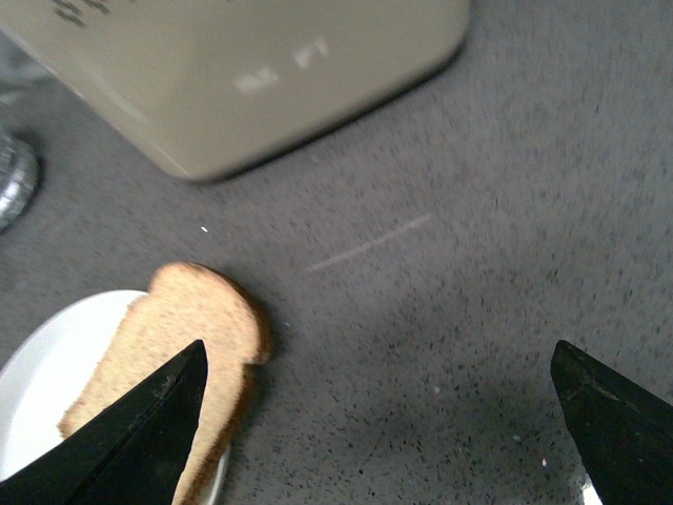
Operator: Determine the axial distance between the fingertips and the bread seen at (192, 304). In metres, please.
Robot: In the gripper's forward direction, the gap from the tips to the bread seen at (192, 304) measures 0.119 meters.
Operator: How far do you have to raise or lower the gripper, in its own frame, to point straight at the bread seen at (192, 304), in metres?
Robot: The gripper's vertical error to the bread seen at (192, 304), expressed in its own frame, is 0.074 meters down.
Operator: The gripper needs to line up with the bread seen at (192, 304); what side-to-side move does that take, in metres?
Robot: The left/right gap between the gripper fingers and the bread seen at (192, 304) measures 0.091 meters left.
